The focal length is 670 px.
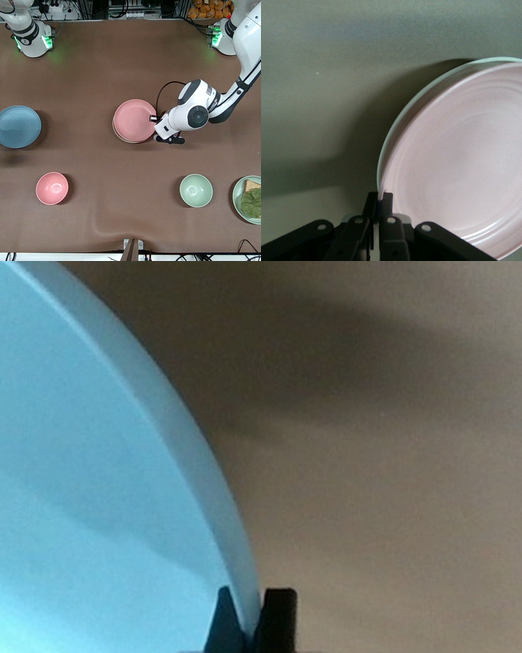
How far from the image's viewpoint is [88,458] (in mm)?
180

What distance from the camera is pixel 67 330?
0.159 m

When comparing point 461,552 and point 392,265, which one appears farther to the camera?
point 461,552

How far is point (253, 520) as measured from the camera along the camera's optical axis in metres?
0.274

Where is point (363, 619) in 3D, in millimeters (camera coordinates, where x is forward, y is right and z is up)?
(287, 43, -68)

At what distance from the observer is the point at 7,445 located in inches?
7.60

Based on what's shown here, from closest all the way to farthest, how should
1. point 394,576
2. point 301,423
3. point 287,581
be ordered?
point 301,423
point 394,576
point 287,581

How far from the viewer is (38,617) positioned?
0.222 meters

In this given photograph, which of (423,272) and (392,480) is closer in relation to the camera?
(423,272)

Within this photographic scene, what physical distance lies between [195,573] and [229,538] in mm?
41

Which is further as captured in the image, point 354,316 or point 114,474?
point 354,316

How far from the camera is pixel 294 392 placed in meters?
0.232

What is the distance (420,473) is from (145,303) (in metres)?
0.113

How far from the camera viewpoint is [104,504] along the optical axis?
18.7 centimetres

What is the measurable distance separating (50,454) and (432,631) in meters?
0.173

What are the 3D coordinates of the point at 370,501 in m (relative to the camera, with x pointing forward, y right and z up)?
(0.249, 0.041, -0.016)

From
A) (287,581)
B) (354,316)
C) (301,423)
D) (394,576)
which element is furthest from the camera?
(287,581)

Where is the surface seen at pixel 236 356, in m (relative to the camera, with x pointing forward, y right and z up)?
(0.231, -0.009, 0.035)

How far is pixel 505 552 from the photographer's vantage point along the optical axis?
0.797 ft

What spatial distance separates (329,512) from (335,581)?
0.119 ft

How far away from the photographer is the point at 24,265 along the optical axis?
13.0cm

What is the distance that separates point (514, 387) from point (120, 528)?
126 millimetres

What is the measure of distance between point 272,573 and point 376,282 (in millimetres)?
140
